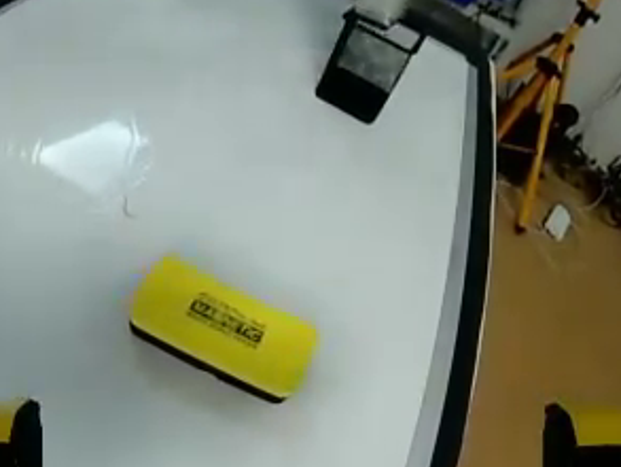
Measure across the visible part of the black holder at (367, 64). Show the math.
Physical size ≈ 7.4 cm
Edges: (332, 55), (398, 83)
Size in the image = √((398 - 332)² + (83 - 55)²) = 72 px
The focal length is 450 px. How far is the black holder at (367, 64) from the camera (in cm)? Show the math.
Distance from the camera = focal length · physical size / size in the image = 450 · 7.4 / 72 = 46.2 cm
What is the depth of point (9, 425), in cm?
6.9
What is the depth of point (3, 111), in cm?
33.1
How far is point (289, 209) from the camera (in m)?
0.36
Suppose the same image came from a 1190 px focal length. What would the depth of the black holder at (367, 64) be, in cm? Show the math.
Distance from the camera = focal length · physical size / size in the image = 1190 · 7.4 / 72 = 122.3 cm
